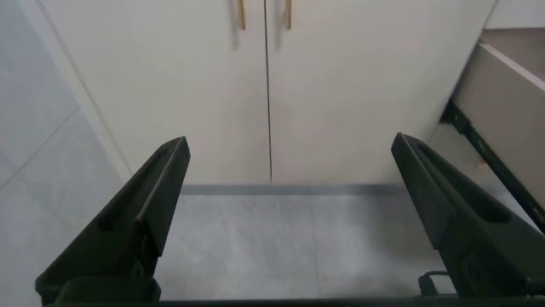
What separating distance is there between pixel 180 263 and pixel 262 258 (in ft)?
0.808

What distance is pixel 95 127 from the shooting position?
0.705m

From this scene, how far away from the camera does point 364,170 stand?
0.844m

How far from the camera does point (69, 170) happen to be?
2.041ft

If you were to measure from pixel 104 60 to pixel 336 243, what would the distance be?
78.5cm

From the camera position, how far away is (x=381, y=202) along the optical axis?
0.971m

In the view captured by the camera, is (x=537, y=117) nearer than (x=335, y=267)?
Yes

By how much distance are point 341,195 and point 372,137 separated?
318 millimetres

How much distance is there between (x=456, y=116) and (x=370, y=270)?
1.563ft

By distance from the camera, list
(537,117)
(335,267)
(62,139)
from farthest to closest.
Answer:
(335,267) → (62,139) → (537,117)

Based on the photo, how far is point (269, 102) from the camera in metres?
0.662

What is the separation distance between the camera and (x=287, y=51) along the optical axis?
570mm

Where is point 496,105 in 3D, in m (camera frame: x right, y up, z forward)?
(0.437, 0.100, 0.532)

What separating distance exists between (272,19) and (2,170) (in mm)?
546

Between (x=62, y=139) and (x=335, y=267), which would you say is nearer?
(x=62, y=139)

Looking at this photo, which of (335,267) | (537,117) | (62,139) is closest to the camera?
(537,117)

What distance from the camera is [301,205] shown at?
3.184 ft

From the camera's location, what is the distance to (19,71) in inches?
19.66

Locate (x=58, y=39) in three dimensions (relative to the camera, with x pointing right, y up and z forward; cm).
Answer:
(-42.6, 23.3, 54.6)

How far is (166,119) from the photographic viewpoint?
694 mm

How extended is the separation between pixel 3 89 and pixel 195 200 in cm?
62.2

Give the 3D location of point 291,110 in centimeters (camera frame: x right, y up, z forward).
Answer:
(4.8, 11.3, 67.7)

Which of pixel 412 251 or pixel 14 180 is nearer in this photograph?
pixel 14 180
